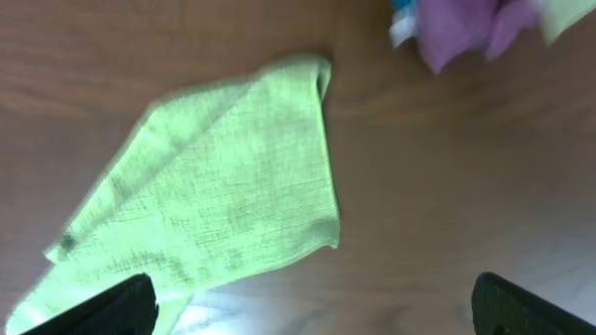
Is it a move to the right to line the TCP up with the green cloth at [207, 210]?
Answer:
no
What is the depth gap between the gripper fingertips and the green cloth at [207, 210], along the approach direction only? Answer in millimetres. Reply in plain English.
Answer:
Looks like 191 mm.
